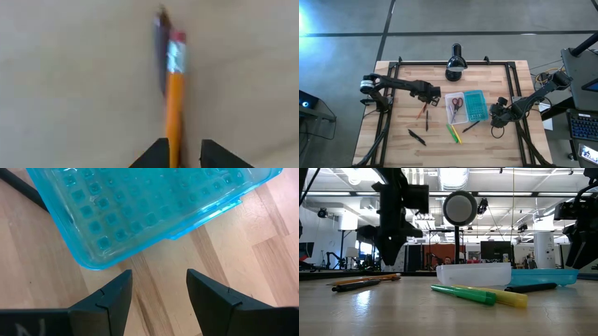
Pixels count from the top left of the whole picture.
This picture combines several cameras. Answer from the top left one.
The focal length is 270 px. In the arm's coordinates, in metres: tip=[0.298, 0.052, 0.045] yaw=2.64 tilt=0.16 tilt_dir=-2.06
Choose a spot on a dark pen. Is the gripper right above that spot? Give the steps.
Dark pen: pixel (160, 44)
Where the gripper would land: (179, 123)
Offset right in the image ≈ -0.011 m
Offset up in the image ≈ 0.044 m
Image right, in the arm's axes = (cos(yaw), sin(yaw)) = (cos(2.64), sin(2.64)) = (-0.877, 0.481)
Image up, in the arm's axes = (-sin(yaw), cos(yaw)) = (-0.481, -0.877)
Move = offset right × image right + offset up × image up = -0.011 × (-0.877, 0.481) + 0.044 × (-0.481, -0.877) = (-0.012, -0.044) m
Goal = tip + move = (0.298, 0.052) + (-0.012, -0.044) = (0.286, 0.008) m
Distance to move = √((-0.012)² + (-0.044)²) = 0.046 m
Lined up (within 0.02 m)? 0.046 ≥ 0.02, so no
